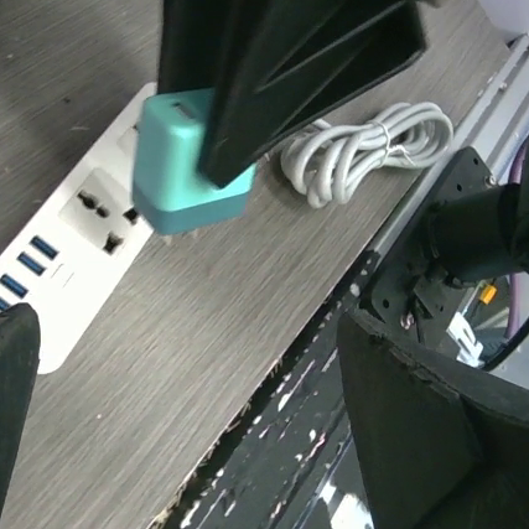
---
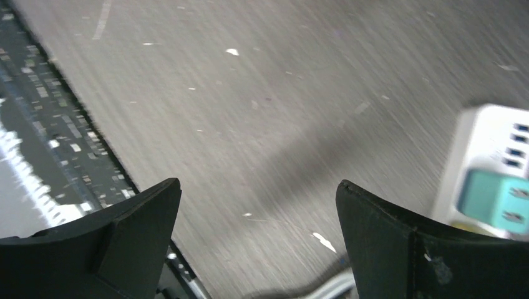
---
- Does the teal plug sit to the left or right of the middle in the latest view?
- Right.
